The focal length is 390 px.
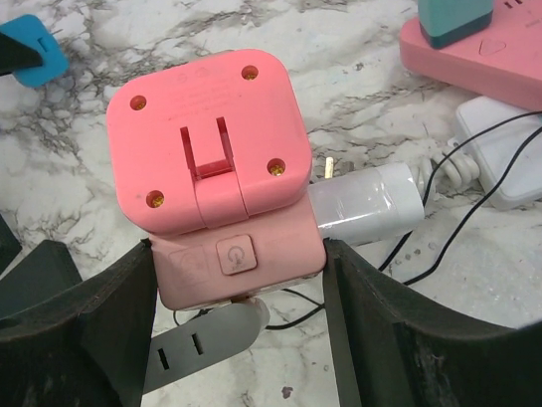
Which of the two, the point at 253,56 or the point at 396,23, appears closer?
the point at 253,56

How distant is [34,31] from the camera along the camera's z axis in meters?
0.402

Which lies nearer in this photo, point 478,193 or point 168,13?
point 478,193

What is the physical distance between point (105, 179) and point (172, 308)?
0.312 meters

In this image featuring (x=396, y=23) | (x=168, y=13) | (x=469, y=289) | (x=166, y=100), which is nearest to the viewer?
(x=166, y=100)

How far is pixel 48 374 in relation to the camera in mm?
68

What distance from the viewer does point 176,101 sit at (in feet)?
0.435

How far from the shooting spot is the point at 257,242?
13.4 centimetres

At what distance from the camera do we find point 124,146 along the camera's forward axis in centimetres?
12.9

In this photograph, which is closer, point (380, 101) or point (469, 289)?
point (469, 289)

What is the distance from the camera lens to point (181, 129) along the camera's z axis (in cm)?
13.0

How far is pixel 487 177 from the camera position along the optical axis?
265 millimetres

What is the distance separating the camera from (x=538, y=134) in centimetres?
25.6

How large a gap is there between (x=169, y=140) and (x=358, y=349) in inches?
3.38

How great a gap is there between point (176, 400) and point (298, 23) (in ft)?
1.178

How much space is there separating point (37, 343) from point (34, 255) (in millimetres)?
368

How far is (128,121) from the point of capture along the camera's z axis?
0.131 metres

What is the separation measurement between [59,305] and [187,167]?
5.6 centimetres

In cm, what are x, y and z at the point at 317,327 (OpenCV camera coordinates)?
(3.6, 9.6, 30.1)

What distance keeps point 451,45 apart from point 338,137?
10.8 cm

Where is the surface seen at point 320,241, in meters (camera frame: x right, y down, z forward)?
(0.017, 0.013, 0.134)

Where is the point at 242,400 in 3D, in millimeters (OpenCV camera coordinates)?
(-23, 155, 306)

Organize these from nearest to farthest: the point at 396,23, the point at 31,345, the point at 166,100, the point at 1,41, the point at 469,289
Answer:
the point at 31,345 → the point at 166,100 → the point at 469,289 → the point at 396,23 → the point at 1,41
